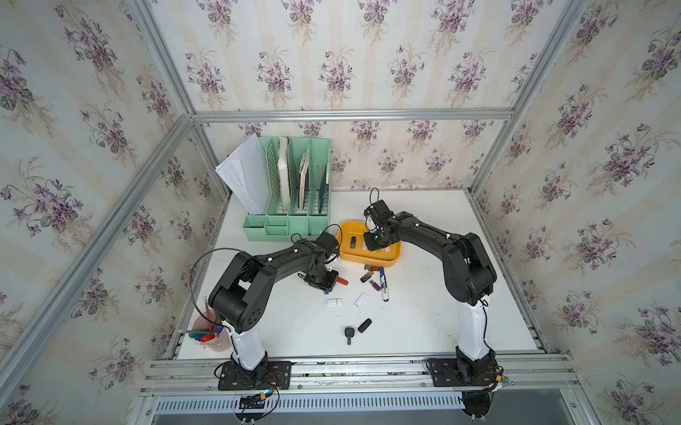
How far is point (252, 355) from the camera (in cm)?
60.8
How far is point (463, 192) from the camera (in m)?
1.24
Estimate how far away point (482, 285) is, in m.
0.55
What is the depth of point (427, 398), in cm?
71.6
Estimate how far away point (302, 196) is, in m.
1.10
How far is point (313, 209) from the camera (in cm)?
116.1
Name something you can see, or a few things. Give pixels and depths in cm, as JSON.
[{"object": "beige notebook in organizer", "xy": [304, 164], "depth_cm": 102.7}, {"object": "white book in organizer", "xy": [285, 192], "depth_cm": 104.4}, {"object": "white paper stack", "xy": [244, 170], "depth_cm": 96.5}, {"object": "purple usb drive", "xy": [374, 284], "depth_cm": 92.7}, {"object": "black oval usb drive", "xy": [365, 324], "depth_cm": 83.5}]
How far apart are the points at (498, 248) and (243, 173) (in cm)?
107.9
